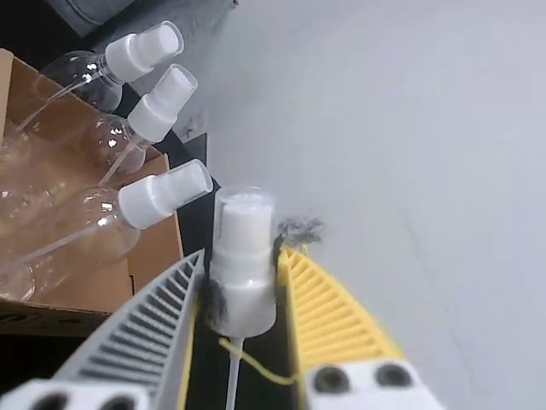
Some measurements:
Pixel (x=276, y=271) sits 12.7 centimetres from the camera.
Pixel (x=148, y=44) is at a depth of 22.1 centimetres.
Looking through the camera, pixel (x=521, y=108) is about 62.4 centimetres away.
